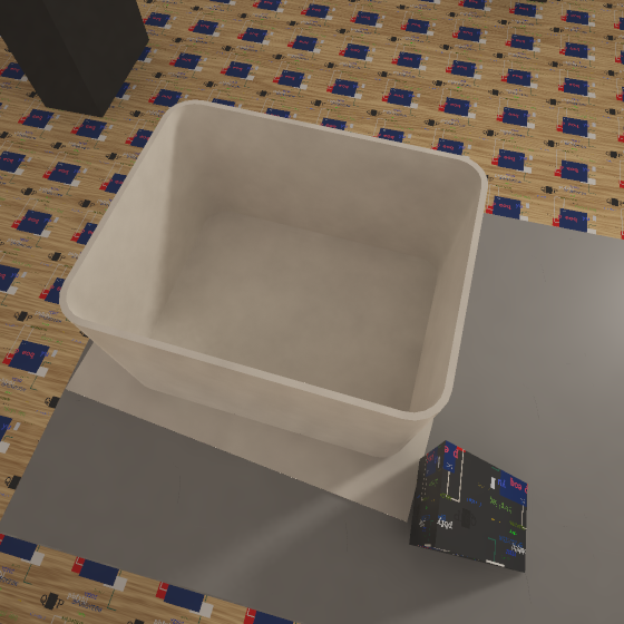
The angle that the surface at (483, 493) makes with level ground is 45°.
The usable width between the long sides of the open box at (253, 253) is 25.7 cm.
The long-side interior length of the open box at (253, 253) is 32.2 cm.
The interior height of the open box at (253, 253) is 18.1 cm.
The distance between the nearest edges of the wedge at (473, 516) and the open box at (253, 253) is 2.1 cm.
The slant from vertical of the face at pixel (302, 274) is 90°.
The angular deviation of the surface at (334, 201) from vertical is 0°.
